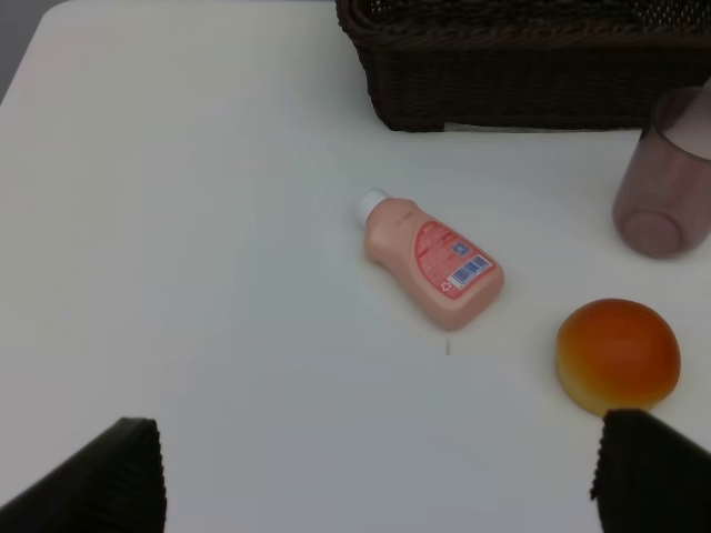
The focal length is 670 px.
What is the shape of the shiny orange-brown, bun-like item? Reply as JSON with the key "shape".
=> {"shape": "rounded dome"}
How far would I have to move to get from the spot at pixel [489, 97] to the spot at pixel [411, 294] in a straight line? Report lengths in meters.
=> 0.166
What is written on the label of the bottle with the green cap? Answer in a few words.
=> The bottle's cap is white, not green.
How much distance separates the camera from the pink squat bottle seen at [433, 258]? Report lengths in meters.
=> 0.418
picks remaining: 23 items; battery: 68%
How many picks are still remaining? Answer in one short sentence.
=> There are 23 items still to pick.
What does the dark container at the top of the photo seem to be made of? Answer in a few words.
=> Woven wicker or a similar material.
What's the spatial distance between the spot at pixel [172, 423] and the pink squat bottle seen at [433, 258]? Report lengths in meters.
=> 0.182
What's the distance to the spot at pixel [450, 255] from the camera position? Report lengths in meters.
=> 0.417
